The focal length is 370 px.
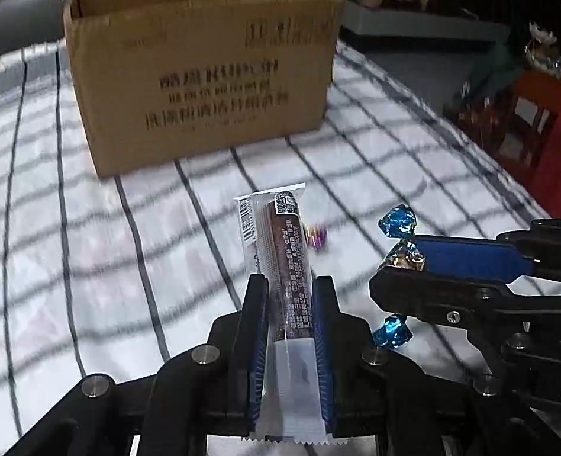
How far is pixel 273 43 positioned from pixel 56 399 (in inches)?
12.05

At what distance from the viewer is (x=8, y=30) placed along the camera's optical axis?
1.591ft

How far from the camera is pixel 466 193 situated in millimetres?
337

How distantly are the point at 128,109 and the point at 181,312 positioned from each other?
16.0 centimetres

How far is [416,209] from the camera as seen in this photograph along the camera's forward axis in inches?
12.40

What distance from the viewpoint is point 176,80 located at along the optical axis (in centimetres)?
25.9

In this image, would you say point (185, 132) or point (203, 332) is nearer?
point (203, 332)

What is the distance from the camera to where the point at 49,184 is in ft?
0.959

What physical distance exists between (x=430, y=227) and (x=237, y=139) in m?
0.196

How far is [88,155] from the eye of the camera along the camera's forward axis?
0.322 meters

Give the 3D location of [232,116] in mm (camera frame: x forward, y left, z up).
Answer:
(311, 43, 98)

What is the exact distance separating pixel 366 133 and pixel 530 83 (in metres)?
0.382

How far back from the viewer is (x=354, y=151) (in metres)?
0.363

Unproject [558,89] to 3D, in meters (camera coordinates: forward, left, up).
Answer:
(0.466, -0.490, 0.231)

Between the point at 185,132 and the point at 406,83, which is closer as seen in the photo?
the point at 185,132

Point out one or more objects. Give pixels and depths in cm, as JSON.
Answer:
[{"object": "open cardboard box", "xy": [200, 70], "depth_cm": 26.2}, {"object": "long brown snack bar", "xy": [283, 254], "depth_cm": 13.5}, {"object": "checked tablecloth", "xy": [28, 266], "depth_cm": 23.6}]

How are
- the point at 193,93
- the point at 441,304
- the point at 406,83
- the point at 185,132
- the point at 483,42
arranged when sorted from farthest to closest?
the point at 483,42 > the point at 406,83 > the point at 185,132 > the point at 193,93 > the point at 441,304

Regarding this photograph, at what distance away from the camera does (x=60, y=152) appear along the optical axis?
0.322m
